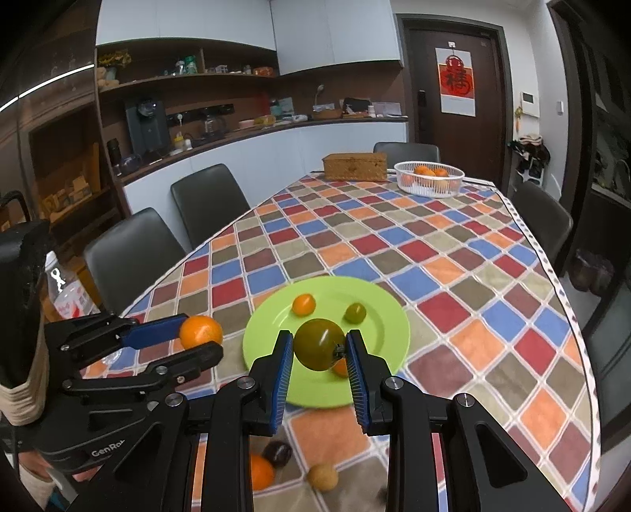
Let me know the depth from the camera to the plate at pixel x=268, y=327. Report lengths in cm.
33.1 cm
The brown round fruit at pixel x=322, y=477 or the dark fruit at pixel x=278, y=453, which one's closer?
the brown round fruit
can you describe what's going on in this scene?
a black gripper with blue-edged jaws is holding a dark, round tomato-like fruit above a bright green plate. the plate sits on a table with a colourful checkered cloth, with more small fruits around it and a white basket and a brown box further back. behind the table are dark chairs, a curved counter with shelves, and a dark door with a red and white hanging on it.
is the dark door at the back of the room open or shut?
the dark door is shut.
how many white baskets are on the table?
just one
